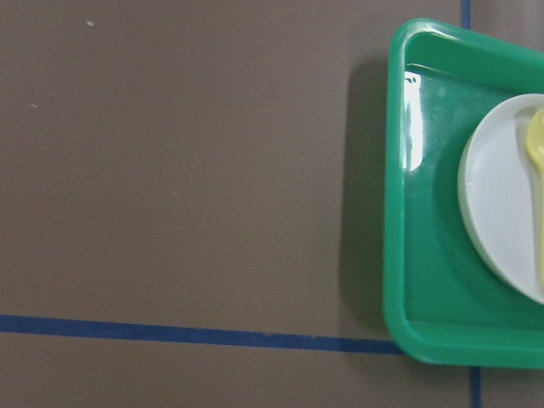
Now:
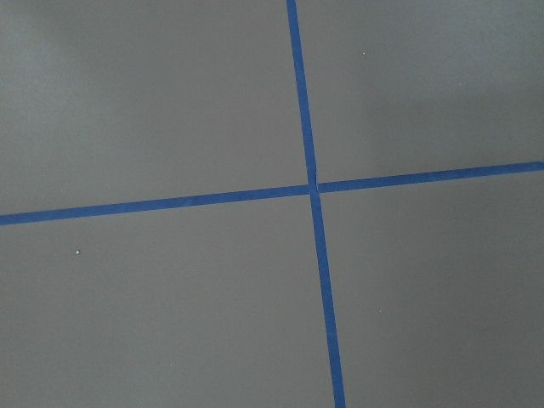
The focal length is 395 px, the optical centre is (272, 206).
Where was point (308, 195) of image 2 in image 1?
out of view
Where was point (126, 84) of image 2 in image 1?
out of view
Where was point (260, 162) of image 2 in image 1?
out of view
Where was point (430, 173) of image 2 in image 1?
[68, 325]
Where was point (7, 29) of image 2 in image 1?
out of view
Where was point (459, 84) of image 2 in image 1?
[167, 193]
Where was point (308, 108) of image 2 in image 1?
out of view
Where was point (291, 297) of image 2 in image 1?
out of view
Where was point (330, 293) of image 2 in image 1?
out of view
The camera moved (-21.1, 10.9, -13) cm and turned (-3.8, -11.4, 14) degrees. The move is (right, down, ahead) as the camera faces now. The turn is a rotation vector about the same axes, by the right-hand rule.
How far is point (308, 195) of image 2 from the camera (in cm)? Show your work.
Match in image 1: out of view, so can't triangulate
Depth by eye: about 38.6 cm
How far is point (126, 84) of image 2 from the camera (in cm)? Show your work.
Match in image 1: out of view, so can't triangulate
Depth by eye: about 39.9 cm
